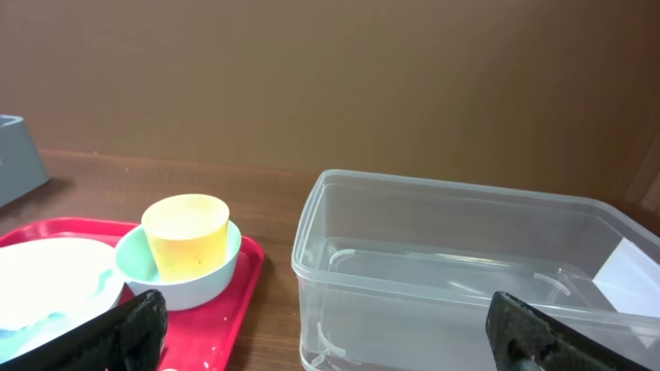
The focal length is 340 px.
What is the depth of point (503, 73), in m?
0.531
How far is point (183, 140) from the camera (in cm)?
62.0
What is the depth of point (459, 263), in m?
0.409
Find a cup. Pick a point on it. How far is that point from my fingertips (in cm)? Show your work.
Where the fingertips would meet: at (326, 307), depth: about 9.5 cm
Cup: at (184, 221), depth: about 31.2 cm
Ahead = object depth - fingertip depth = 31.2 - 9.5 = 21.7 cm
Right of the fingertips: about -13.3 cm
Down from the fingertips: about -0.1 cm
Total distance = sqrt(ahead^2 + right^2 + down^2) = sqrt(21.7^2 + (-13.3)^2 + (-0.1)^2) = 25.5 cm
